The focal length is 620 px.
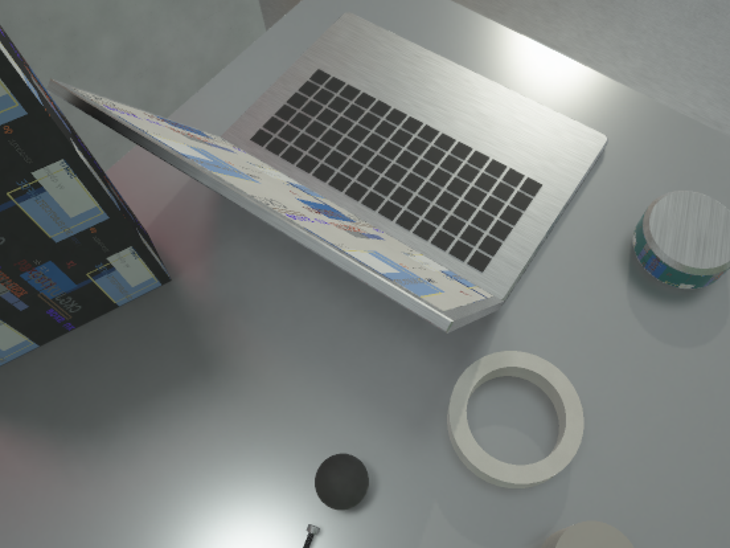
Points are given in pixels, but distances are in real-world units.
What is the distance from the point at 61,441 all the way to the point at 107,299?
0.386 feet

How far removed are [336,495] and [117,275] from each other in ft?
0.826

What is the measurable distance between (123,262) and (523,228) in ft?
1.117

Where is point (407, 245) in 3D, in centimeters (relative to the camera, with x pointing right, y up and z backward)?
(3.9, 2.5, -55.3)

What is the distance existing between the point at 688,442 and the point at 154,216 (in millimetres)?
503

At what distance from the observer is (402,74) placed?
64.6cm

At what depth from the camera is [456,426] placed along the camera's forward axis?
1.524 feet

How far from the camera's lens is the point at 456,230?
1.823ft

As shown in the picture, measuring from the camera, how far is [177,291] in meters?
0.557

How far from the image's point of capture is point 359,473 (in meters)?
0.443

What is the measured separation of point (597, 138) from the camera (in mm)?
597

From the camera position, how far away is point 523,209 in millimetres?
562

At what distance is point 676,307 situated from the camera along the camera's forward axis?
52.4 centimetres

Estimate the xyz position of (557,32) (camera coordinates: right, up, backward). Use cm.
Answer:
(51.5, 64.5, -164.1)

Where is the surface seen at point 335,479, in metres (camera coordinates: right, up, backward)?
(-0.021, -0.145, -0.437)

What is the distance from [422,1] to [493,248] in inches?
13.20

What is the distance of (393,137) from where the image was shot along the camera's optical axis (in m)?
0.608
